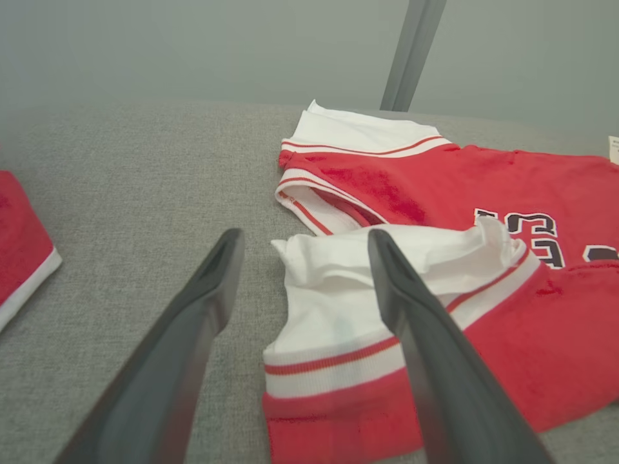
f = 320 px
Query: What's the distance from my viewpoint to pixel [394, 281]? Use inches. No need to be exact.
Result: ~3 in
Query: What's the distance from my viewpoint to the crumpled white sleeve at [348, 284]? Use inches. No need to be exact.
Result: ~6 in
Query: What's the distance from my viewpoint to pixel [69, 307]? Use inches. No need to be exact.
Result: ~6 in
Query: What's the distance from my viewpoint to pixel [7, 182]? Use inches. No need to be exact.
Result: ~6 in
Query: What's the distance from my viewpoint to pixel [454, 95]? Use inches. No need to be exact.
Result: ~28 in
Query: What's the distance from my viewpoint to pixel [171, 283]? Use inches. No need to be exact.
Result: ~6 in
